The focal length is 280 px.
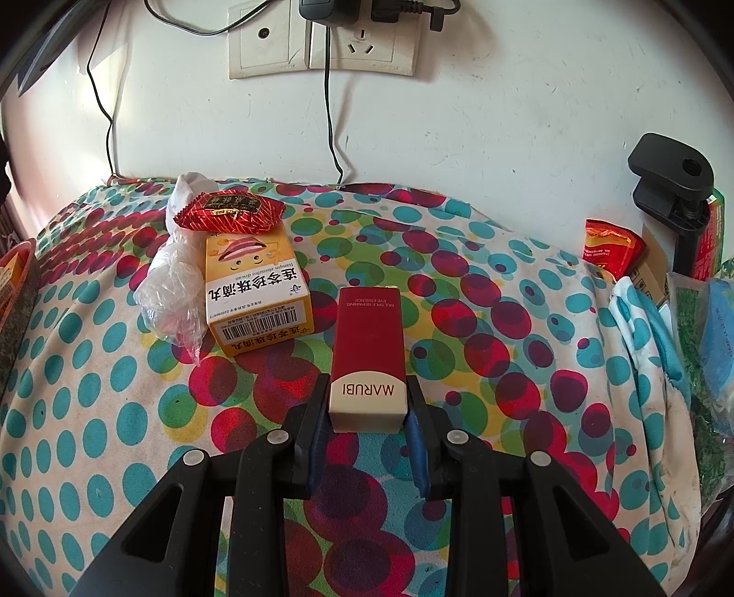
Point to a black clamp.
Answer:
(670, 183)

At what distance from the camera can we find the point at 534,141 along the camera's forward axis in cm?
16.8

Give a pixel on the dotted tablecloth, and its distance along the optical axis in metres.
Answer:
(458, 299), 0.170 metres

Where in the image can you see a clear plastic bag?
[174,294]

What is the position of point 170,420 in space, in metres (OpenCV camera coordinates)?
(-0.097, 0.054, 0.108)

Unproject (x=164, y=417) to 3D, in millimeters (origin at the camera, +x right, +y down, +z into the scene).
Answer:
(-101, 53, 108)

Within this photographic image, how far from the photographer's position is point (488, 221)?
0.234 metres

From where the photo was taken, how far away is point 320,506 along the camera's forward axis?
0.094 meters

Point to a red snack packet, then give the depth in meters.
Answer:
(229,211), 0.139 meters

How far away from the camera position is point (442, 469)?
2.69 inches

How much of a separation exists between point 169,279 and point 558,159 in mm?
289

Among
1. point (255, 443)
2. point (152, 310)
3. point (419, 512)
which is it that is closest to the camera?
point (255, 443)

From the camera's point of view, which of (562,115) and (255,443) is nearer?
(255,443)

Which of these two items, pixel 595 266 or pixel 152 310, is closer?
pixel 152 310

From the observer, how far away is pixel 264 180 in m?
0.257

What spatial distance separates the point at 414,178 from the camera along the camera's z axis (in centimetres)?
22.9

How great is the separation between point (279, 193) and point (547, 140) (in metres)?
0.242

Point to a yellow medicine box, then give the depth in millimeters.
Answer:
(255, 299), 122 millimeters

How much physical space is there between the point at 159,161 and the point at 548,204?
1.482 ft

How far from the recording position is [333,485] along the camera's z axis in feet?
0.329

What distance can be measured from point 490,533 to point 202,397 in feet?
0.431

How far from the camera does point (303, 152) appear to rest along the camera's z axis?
0.759 ft
